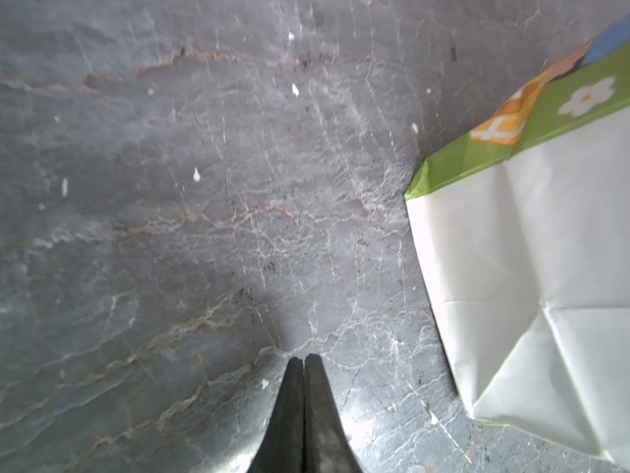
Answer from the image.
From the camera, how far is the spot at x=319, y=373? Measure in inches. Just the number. 3.3
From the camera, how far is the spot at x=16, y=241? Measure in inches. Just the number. 3.0
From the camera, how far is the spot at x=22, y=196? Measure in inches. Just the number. 3.0
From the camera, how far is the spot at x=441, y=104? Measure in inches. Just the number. 6.3
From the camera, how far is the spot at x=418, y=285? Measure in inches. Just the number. 5.7
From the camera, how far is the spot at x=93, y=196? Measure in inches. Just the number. 3.3
